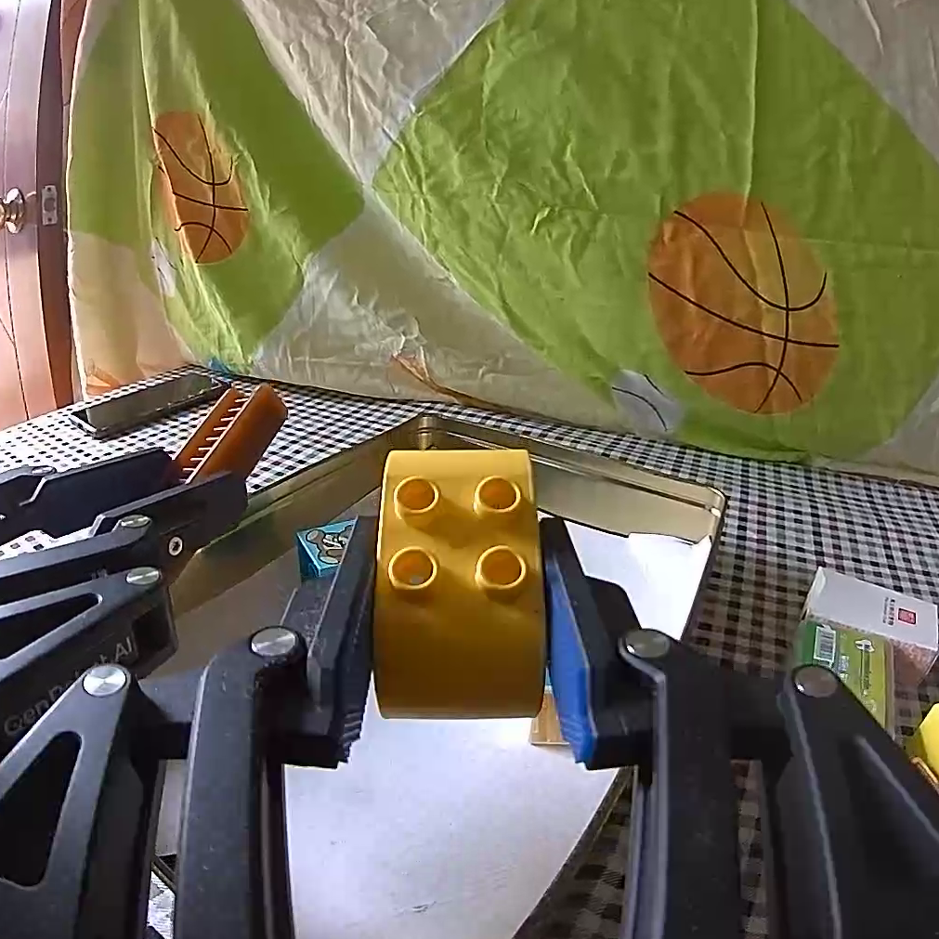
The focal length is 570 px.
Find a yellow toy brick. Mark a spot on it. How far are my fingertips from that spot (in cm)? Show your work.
Where the fingertips would meet: at (460, 543), depth ~ 12.9 cm
Yellow toy brick: at (456, 624), depth ~ 9.5 cm
Forward = object depth - fingertip depth = 9.5 - 12.9 = -3.4 cm
Right of the fingertips ~ -0.1 cm
Down from the fingertips ~ 0.6 cm
Distance = sqrt(forward**2 + right**2 + down**2) = sqrt((-3.4)**2 + (-0.1)**2 + 0.6**2) = 3.5 cm
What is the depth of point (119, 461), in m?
0.157
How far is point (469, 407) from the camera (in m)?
0.521
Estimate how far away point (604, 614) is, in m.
0.086
